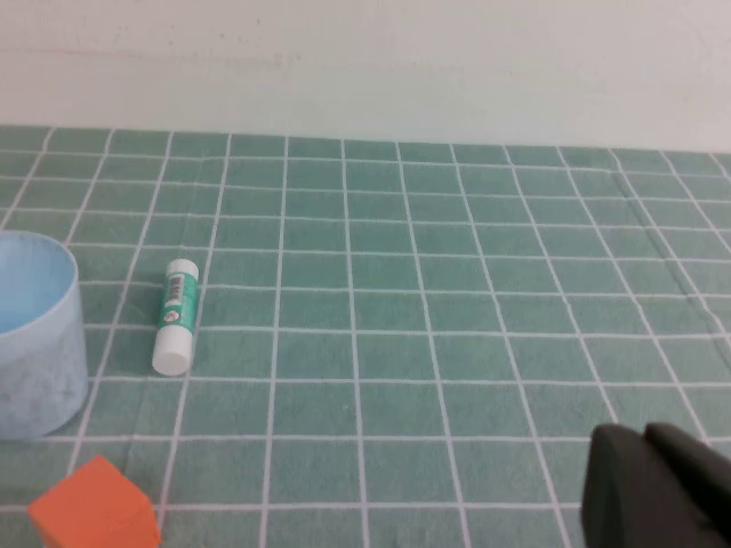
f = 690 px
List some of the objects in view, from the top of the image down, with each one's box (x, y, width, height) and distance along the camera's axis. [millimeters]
- light blue cup: [0, 231, 88, 209]; 322 mm
- white and green tube: [152, 259, 47, 117]; 383 mm
- orange block: [29, 456, 132, 92]; 288 mm

